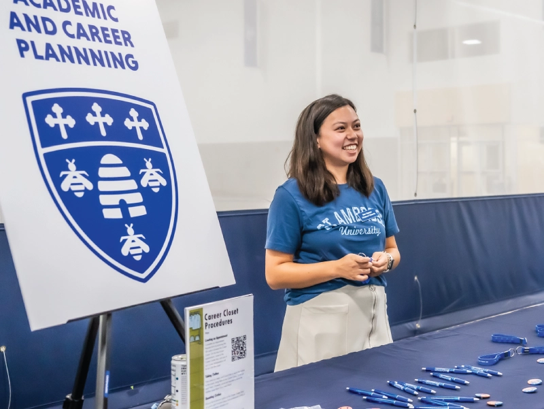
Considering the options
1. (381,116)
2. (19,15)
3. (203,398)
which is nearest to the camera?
(203,398)

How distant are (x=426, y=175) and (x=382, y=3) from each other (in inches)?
43.6

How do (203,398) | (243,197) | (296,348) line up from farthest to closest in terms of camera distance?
(243,197) → (296,348) → (203,398)

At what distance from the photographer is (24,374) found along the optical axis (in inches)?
80.8

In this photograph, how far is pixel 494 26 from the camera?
440 cm

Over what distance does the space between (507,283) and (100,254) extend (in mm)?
3512

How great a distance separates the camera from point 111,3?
142 centimetres

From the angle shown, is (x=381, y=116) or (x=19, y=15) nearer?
(x=19, y=15)

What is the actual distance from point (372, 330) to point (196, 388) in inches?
34.9

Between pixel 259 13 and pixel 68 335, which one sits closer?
pixel 68 335

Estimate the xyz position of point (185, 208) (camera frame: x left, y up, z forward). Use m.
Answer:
(0.21, -0.01, 1.46)

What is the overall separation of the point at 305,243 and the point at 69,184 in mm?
748

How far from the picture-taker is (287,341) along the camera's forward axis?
5.93 feet

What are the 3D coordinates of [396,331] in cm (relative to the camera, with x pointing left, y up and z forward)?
(-70, -71, 337)

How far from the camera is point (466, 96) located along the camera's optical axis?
415cm

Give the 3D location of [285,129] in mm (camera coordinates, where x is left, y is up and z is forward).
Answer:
(-67, 377, 3020)

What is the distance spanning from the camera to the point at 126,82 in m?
1.40

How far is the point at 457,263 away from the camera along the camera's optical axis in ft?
12.4

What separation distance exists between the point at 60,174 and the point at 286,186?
2.43 ft

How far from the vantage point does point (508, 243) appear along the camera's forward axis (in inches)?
162

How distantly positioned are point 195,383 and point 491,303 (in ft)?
11.1

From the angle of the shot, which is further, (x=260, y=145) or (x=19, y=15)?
(x=260, y=145)

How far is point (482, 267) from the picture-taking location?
3934mm
